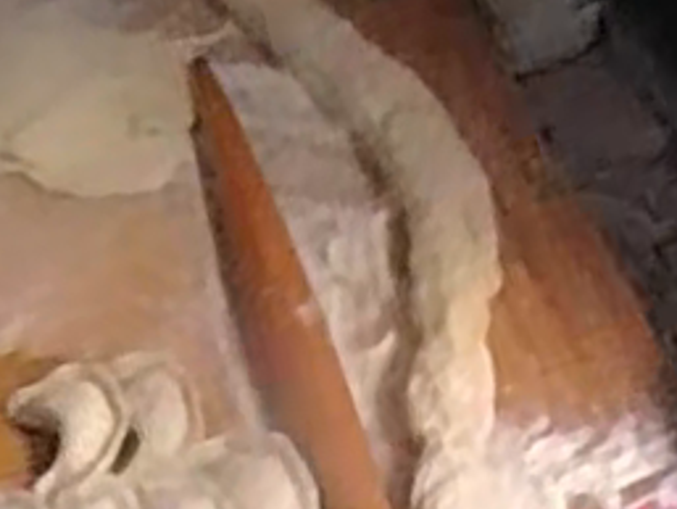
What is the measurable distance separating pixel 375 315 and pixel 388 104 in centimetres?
10.7

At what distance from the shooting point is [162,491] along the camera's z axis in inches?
23.94

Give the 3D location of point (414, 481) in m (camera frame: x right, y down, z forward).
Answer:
(0.028, 0.082, 0.612)

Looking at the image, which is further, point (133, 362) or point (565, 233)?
point (565, 233)

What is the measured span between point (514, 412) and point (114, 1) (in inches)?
10.97

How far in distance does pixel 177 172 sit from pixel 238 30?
80mm

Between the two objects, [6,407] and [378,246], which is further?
[378,246]

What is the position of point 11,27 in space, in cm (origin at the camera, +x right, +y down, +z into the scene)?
(-14.5, -10.1, 75.9)

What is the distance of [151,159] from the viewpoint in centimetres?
71.9

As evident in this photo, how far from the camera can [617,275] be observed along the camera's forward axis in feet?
2.384

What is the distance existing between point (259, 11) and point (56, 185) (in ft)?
0.401

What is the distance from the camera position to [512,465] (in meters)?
0.624

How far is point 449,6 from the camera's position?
759mm

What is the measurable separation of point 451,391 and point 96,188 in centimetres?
18.4

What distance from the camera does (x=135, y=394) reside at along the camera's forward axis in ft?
2.031

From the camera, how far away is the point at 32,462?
0.625 metres

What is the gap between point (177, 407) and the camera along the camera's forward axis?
2.043 ft

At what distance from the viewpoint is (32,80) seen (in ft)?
2.403

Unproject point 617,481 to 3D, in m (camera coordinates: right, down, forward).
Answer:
(0.103, 0.084, 0.630)

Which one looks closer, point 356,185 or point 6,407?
point 6,407

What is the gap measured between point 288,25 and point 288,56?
0.052ft
